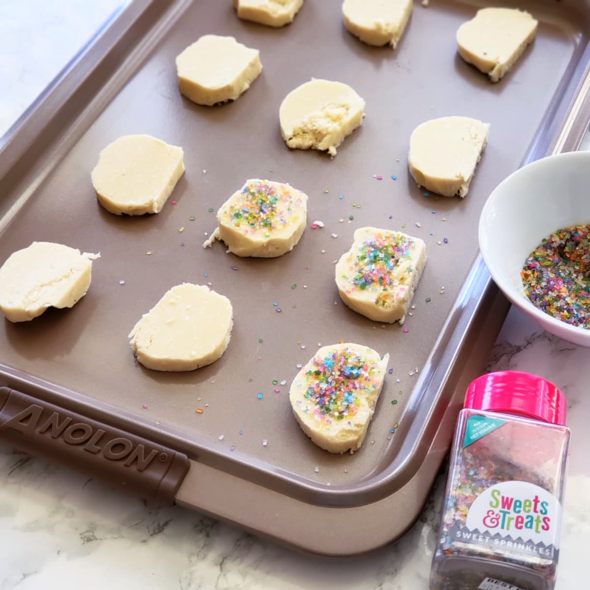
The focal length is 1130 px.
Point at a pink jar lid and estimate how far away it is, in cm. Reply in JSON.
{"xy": [517, 396], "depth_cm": 54.0}
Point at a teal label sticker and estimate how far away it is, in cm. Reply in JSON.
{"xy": [480, 427], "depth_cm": 53.7}
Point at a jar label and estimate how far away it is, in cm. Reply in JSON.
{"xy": [513, 519], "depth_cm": 51.0}
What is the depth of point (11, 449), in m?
0.600
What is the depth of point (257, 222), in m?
0.669
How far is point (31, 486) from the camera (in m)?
0.587
